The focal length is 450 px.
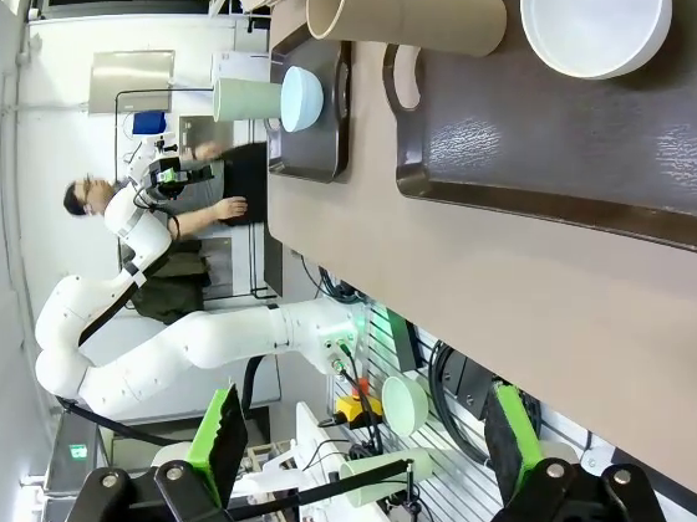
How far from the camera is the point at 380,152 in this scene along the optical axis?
0.590 meters

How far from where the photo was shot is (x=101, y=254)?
3.883m

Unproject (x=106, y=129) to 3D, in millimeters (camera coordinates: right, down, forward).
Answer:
(-2207, -1202, 3606)

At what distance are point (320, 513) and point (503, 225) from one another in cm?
114.7

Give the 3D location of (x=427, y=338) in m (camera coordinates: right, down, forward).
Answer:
(0.140, 0.138, 0.786)

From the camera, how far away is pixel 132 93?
3.583m

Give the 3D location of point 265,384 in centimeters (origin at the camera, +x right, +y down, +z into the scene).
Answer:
(-87.5, 130.4, 460.3)

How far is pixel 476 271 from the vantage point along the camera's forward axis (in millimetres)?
437

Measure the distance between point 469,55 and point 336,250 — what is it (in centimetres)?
42.9

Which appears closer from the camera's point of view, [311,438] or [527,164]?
[527,164]

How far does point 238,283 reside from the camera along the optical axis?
4.544 m

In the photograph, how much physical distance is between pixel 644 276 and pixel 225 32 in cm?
425.7

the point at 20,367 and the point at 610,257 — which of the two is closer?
the point at 610,257

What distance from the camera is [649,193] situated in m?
0.254

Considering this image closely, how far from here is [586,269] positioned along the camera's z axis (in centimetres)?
31.5

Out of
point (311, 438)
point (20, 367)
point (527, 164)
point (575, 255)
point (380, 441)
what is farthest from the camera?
point (20, 367)

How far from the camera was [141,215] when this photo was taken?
3.232 feet

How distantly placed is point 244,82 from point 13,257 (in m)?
3.941

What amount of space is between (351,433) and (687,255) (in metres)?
0.915

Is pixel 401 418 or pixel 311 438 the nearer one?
pixel 401 418

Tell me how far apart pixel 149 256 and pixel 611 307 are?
993 millimetres

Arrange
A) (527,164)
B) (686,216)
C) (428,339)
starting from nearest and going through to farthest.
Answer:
(686,216)
(527,164)
(428,339)

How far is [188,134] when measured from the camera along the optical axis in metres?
3.864
